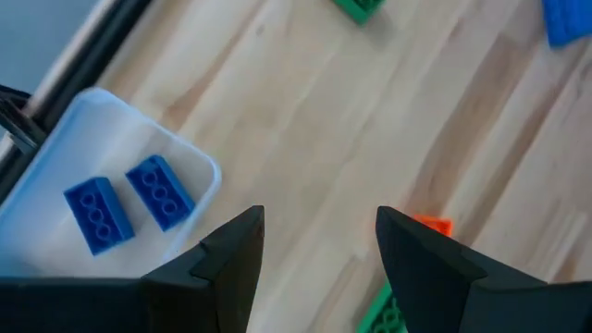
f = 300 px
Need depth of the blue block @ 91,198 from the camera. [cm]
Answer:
~27.5 cm
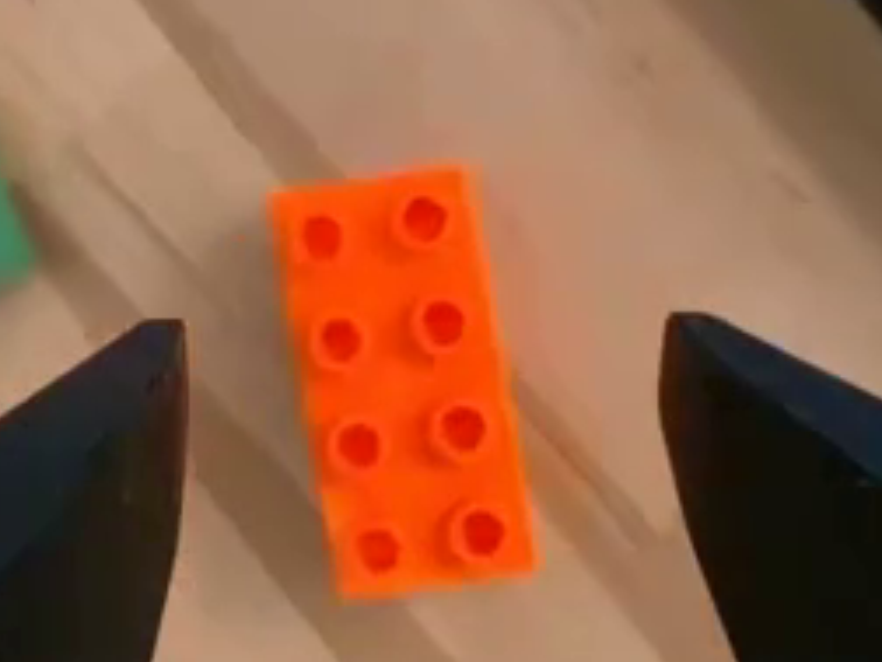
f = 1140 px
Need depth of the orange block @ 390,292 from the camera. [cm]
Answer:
~17.6 cm
